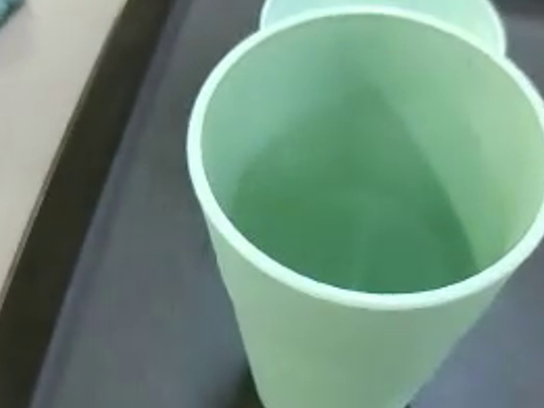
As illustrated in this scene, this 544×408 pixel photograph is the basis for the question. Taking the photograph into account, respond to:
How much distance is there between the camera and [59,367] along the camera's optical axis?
1.012 feet

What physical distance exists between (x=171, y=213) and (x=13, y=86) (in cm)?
12.6

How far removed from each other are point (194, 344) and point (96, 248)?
0.066 metres

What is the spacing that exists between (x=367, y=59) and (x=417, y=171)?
47 millimetres

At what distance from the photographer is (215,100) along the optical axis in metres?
0.183

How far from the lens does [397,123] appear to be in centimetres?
22.2

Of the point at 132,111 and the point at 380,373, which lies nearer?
the point at 380,373

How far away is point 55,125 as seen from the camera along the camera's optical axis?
1.245 ft

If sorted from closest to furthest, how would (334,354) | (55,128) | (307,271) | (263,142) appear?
(334,354) < (263,142) < (307,271) < (55,128)

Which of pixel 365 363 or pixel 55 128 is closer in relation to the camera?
pixel 365 363

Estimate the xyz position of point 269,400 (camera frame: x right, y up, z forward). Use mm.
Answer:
(-1, -72, 273)

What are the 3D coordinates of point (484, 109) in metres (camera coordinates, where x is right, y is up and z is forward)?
(0.057, 0.026, 0.197)

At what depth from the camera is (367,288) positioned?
0.965 ft

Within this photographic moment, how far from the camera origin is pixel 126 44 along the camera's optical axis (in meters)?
0.386

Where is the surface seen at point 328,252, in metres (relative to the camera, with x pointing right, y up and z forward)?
(0.021, -0.018, 0.278)

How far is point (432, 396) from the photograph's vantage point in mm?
301

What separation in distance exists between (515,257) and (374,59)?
72mm

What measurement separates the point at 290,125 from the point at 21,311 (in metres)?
0.154

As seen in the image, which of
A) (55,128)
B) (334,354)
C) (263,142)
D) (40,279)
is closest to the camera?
(334,354)

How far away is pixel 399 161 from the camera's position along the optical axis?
0.767 feet

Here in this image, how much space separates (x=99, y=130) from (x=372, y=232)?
0.157 meters

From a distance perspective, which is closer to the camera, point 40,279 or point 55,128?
point 40,279

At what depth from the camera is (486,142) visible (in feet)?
0.666
